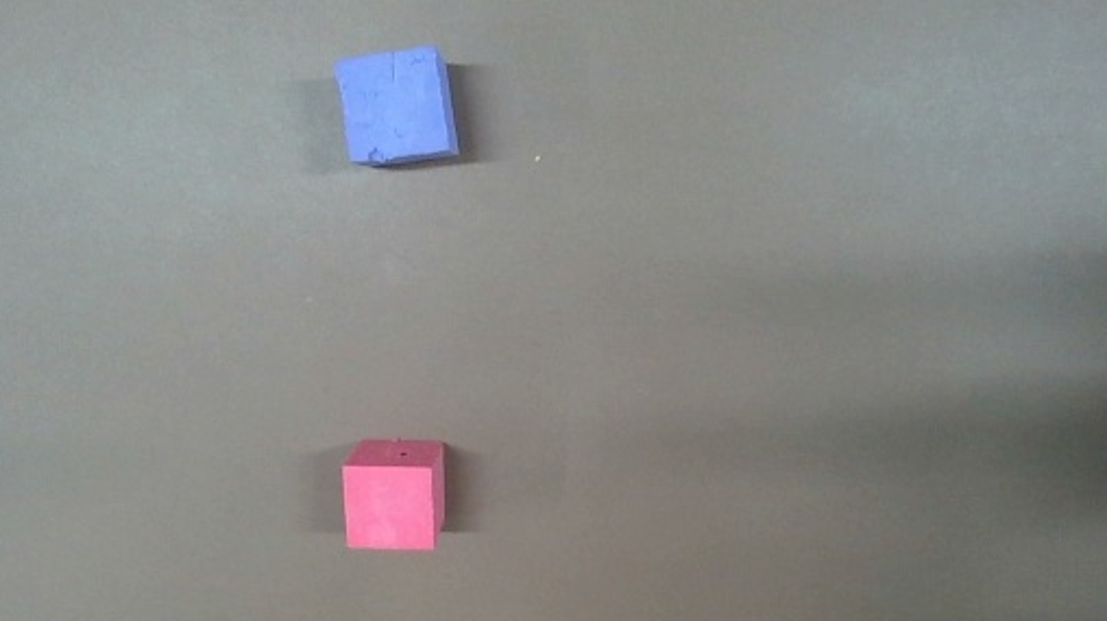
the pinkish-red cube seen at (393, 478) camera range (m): 0.558
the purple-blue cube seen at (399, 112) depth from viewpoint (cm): 49.8
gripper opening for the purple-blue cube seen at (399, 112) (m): 0.062
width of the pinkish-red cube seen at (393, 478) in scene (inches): 2.6
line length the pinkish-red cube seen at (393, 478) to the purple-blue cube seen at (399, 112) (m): 0.228
